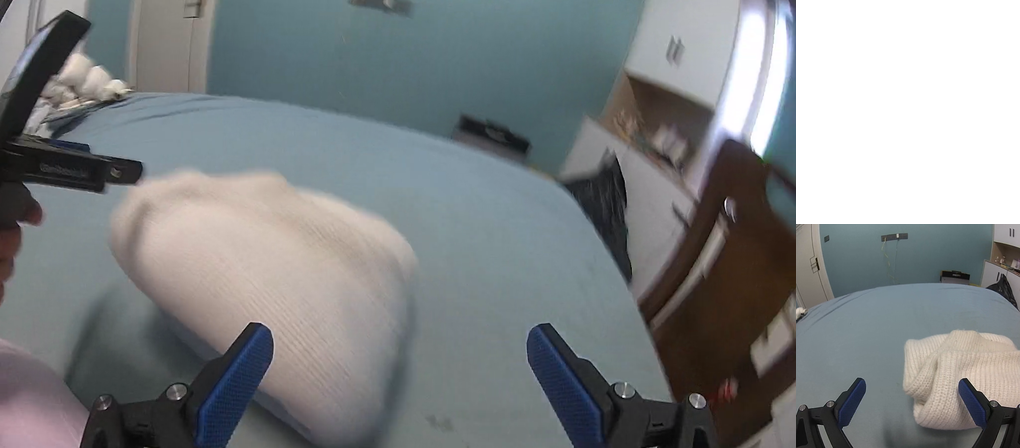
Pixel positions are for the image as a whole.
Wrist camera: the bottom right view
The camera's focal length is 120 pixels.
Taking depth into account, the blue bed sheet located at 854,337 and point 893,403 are 24.7 centimetres apart.
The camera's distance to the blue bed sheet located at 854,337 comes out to 35.5 centimetres.
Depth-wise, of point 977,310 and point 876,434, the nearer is point 876,434.
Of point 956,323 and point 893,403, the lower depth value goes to point 893,403.
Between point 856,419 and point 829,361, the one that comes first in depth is point 856,419.
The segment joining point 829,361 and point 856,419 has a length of 19.7 centimetres.
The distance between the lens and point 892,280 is 148.9 centimetres.
